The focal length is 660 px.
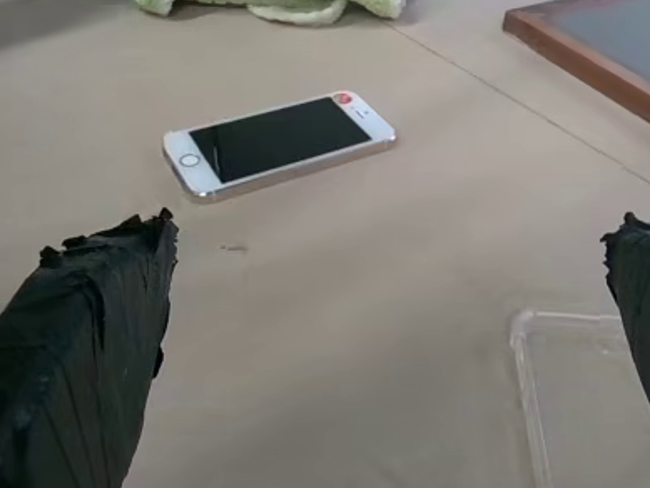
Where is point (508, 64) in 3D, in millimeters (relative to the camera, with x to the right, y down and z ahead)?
(123, -120, 432)

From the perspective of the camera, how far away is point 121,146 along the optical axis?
1.092ft

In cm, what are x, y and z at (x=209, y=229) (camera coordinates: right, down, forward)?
(-5.1, -0.7, 29.3)

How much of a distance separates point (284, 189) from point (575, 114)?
0.192 meters

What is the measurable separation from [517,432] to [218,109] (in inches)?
9.16

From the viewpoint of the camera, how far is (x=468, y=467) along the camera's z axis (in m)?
0.217

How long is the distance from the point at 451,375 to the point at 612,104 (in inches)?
9.69

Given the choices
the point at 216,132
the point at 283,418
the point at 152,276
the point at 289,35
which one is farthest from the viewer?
the point at 289,35

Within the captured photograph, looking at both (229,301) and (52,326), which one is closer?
(52,326)

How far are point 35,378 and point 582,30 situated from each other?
18.25 inches

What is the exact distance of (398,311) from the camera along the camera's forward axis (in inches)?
10.39

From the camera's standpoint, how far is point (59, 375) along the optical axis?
2.56 inches

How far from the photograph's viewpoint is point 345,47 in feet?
1.419

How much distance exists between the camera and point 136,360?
8.6cm

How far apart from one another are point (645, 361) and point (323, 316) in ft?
0.570

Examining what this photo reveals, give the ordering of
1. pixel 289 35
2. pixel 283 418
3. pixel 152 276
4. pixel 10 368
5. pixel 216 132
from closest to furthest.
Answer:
pixel 10 368, pixel 152 276, pixel 283 418, pixel 216 132, pixel 289 35

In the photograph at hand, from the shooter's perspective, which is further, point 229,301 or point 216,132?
point 216,132

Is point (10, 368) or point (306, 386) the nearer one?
point (10, 368)

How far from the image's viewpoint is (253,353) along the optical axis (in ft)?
0.803

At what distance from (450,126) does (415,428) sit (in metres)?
0.199

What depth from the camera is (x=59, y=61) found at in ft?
1.278

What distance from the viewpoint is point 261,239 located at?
291mm

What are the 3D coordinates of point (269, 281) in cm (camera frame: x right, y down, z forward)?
(-2.3, 1.5, 27.3)
